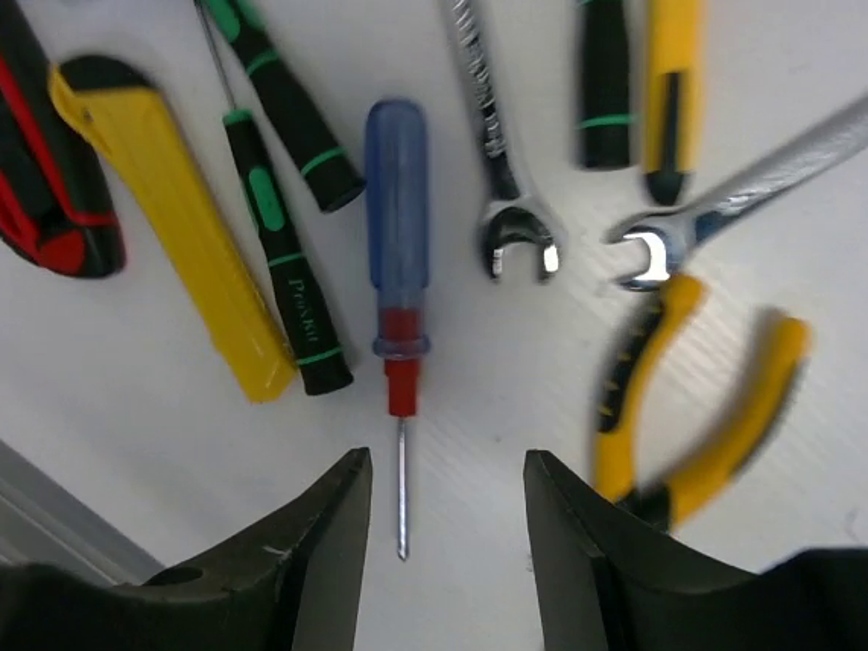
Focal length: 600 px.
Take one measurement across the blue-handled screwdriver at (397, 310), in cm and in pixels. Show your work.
Physical size ≈ 16.9 cm
Edge pixels: (396, 99), (400, 557)
Size in the image = √((400 - 396)² + (557 - 99)²) = 458 px
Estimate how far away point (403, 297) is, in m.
0.199
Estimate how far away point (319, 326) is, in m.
0.205
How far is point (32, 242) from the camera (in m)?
0.203
